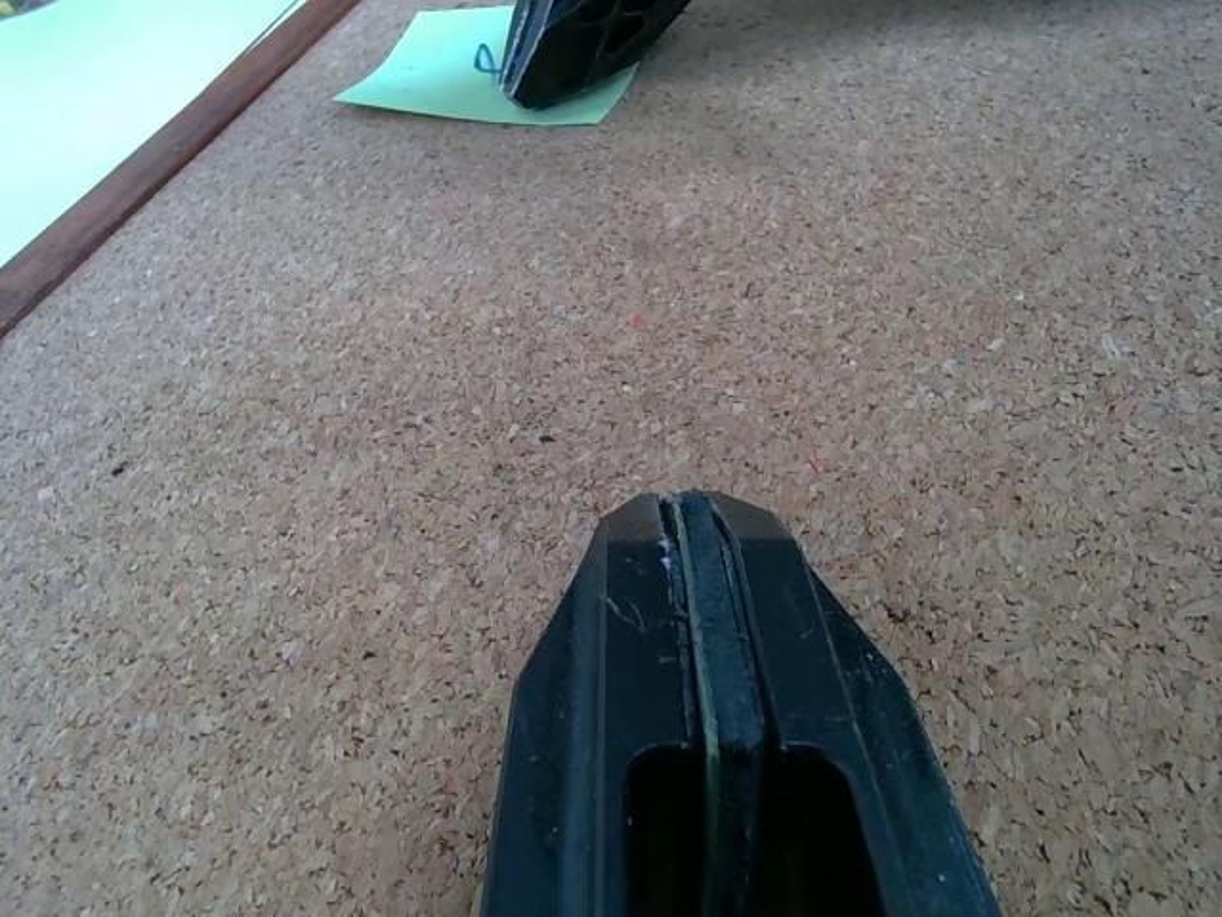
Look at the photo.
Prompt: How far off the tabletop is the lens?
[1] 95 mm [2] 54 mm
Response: 1

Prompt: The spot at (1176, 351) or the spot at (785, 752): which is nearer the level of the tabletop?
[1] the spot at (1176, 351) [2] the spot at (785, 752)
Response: 1

